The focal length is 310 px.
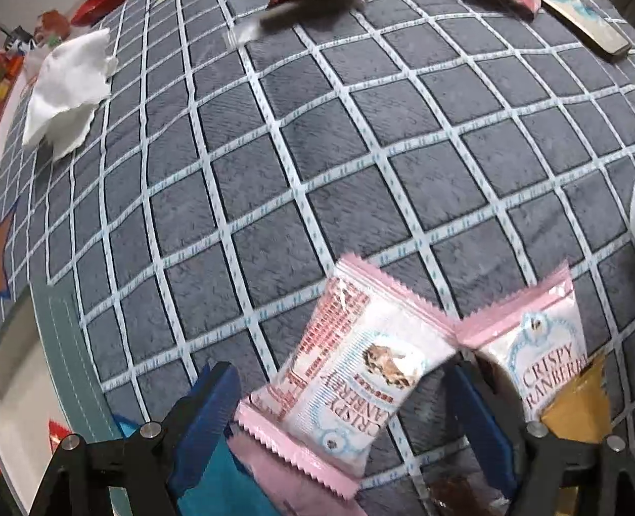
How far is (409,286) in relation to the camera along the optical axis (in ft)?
0.417

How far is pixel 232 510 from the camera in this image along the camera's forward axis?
0.375 feet

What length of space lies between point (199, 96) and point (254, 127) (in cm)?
5.7

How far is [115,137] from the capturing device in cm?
18.7

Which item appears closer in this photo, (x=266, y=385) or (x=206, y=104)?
(x=266, y=385)

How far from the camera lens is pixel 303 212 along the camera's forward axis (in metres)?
0.143

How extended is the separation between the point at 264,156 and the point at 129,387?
149 millimetres

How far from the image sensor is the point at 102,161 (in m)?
0.184

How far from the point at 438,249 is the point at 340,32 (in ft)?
0.510

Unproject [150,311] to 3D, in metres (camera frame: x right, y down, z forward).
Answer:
(-0.091, 0.027, 0.150)

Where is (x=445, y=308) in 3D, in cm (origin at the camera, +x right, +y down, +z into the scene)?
(5.4, 2.1, 12.2)

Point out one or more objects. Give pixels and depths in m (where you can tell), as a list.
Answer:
- amber packet (576, 409)
- brown candy (465, 500): 0.100 m
- white tray (11, 393)
- plain pink packet (328, 510): 0.110 m
- crumpled white tissue (65, 85)
- pink-and-white Crispy Cranberry packet (354, 384)

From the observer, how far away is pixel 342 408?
0.120 m

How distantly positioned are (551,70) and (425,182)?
138 millimetres

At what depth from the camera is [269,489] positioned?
117 mm

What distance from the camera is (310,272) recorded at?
13.7 centimetres

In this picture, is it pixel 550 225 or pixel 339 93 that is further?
pixel 339 93

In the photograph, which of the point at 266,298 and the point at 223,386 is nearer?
the point at 223,386
